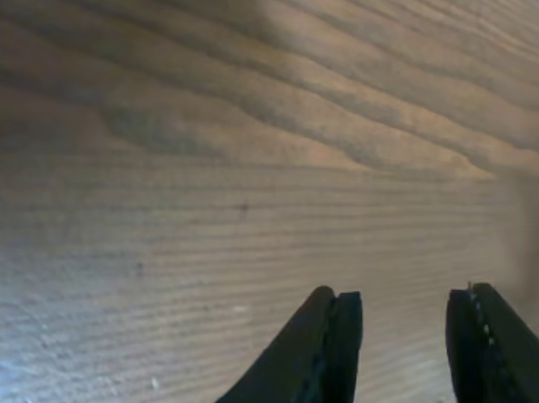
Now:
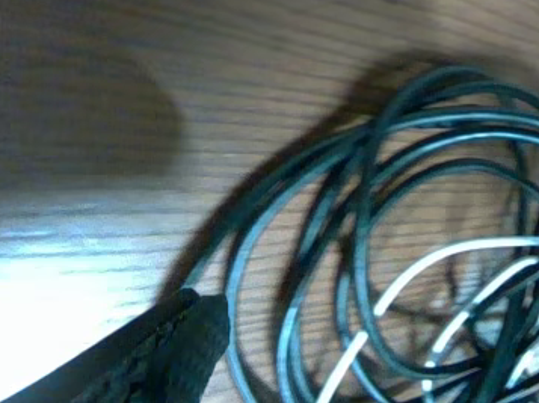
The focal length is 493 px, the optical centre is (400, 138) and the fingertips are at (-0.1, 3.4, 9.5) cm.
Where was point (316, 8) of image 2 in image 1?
[171, 232]
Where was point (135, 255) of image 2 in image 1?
out of view
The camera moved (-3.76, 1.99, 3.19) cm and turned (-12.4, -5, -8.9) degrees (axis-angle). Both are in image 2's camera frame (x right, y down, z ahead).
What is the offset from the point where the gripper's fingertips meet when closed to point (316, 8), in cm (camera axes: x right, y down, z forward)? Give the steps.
In image 1: (171, 232)
Lens distortion: small
With the camera's turn undone = (171, 232) rotated by (12.4, 5, 8.9) degrees = (220, 92)
Shift in x = 220 - 316 = -96 px
Pixels from centre = 220 - 400 = -180 px
Depth = (focal length * move right - pixels from centre * move ahead) / shift = (493 * (-3.76) - (-180) * 3.19) / (-96) = (-1853.68 - (-574.2)) / (-96) = -1279.48 / (-96) = 13.3 cm
Right of the camera = (x - centre x) * depth / focal length = (316 - 400) * 13.3 / 493 = -2.3 cm
Down from the camera = (y - centre y) * depth / focal length = (8 - 138) * 13.3 / 493 = -3.5 cm
Offset = (right, down, depth) - fingertips = (-2.3, -3.5, 13.3) - (-0.1, 3.4, 9.5) = (-2.2, -6.9, 3.8) cm
If I closed now, would that point be between the fingertips? no
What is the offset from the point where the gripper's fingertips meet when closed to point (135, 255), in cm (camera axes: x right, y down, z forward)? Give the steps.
In image 1: out of view, so can't triangulate
Depth: about 11.8 cm
Right of the camera = (x - centre x) * depth / focal length = (135 - 400) * 11.8 / 493 = -6.3 cm
Down from the camera = (y - centre y) * depth / focal length = (255 - 138) * 11.8 / 493 = 2.8 cm
Offset = (right, down, depth) - fingertips = (-6.3, 2.8, 11.8) - (-0.1, 3.4, 9.5) = (-6.2, -0.6, 2.3) cm
If I closed now, would that point be between the fingertips? no
